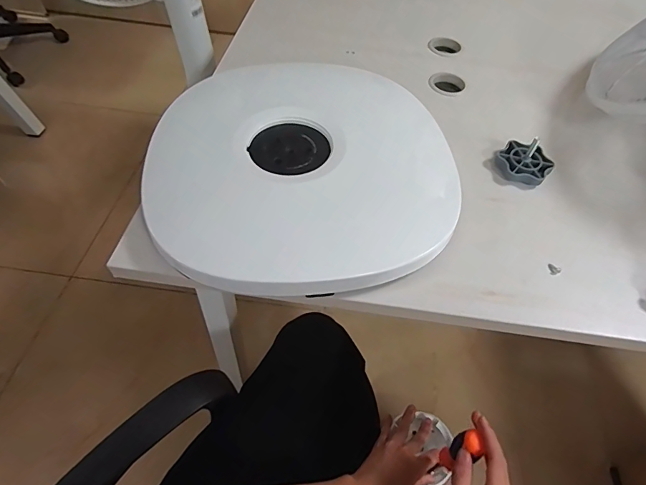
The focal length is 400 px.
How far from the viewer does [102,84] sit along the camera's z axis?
1.789 metres

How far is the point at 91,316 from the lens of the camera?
117.8 cm

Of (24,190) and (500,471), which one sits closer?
(500,471)

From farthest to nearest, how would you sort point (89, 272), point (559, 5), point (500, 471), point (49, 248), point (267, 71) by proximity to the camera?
point (49, 248) > point (89, 272) > point (559, 5) > point (267, 71) > point (500, 471)

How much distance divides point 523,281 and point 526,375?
778mm

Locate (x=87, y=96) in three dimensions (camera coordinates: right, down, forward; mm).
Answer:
(-1012, -633, 1754)

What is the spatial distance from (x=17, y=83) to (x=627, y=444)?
2.474 m

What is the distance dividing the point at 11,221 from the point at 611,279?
5.887ft

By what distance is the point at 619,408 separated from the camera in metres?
0.981

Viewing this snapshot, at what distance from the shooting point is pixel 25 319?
1.181m

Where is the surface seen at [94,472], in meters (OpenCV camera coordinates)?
(-0.269, 0.272, 0.503)

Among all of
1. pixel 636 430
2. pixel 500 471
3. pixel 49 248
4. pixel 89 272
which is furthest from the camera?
pixel 49 248

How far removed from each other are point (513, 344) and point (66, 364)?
121.7cm

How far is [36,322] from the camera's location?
1178 millimetres

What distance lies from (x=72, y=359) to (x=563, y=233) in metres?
1.188

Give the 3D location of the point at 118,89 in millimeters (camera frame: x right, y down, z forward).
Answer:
(-907, -686, 1806)

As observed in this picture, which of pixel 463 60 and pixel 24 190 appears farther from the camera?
pixel 24 190

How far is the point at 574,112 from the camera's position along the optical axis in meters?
0.634

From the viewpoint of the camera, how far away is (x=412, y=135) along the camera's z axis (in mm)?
535

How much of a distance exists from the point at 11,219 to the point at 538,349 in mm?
1812

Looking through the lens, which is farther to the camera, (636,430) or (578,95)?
(636,430)

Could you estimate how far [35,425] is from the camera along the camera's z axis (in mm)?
1019

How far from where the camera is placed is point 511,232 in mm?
497
